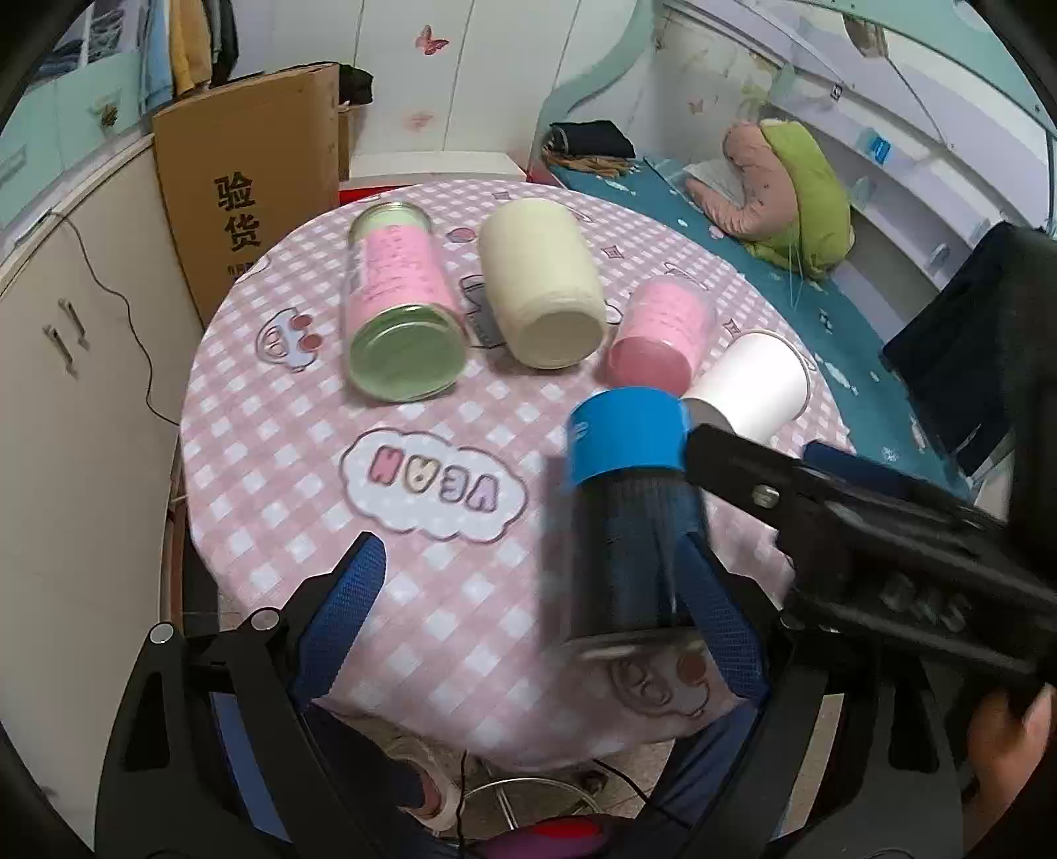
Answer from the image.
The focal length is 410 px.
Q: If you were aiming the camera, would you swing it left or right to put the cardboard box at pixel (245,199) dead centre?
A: left
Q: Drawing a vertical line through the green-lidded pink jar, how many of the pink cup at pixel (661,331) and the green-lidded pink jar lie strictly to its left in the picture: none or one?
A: none
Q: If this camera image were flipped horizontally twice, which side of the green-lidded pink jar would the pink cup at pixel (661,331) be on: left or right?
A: right
